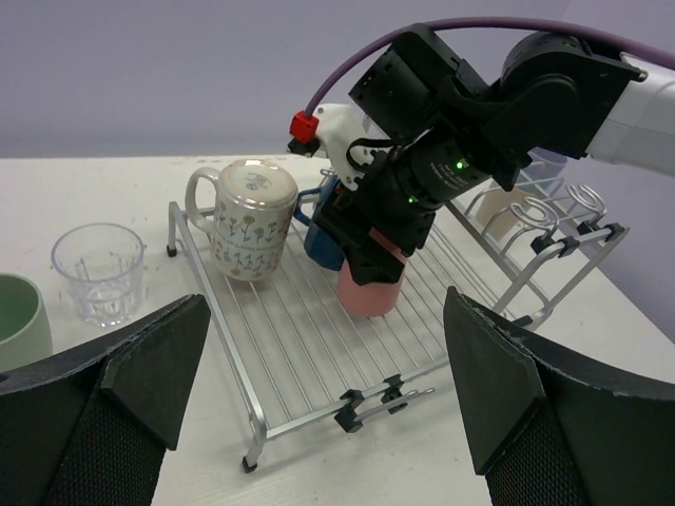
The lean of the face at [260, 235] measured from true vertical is 1 degree.
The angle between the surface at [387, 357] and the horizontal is 2 degrees.
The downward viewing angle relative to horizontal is 43 degrees.
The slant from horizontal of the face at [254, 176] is 5 degrees.
